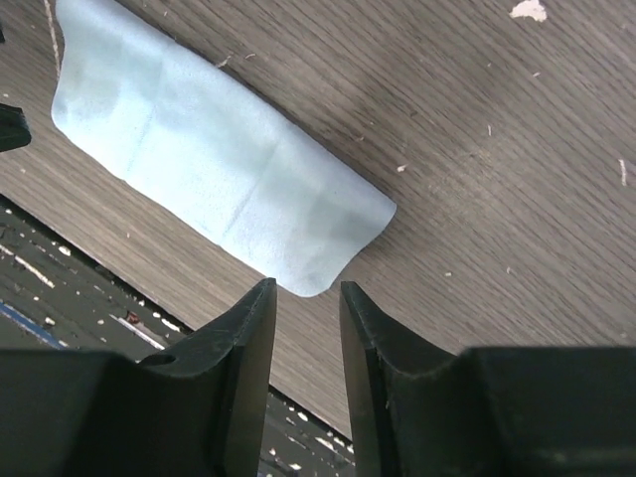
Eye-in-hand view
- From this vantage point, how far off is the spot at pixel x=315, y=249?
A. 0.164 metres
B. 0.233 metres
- A
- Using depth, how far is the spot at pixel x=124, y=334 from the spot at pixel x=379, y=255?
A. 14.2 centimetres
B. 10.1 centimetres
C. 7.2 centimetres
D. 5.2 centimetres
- A
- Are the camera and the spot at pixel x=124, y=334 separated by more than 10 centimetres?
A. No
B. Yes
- B
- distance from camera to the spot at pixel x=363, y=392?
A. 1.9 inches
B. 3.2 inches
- B
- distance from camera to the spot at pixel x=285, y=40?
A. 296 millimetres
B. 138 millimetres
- B
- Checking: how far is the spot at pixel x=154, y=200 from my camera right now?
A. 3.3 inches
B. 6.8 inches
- B
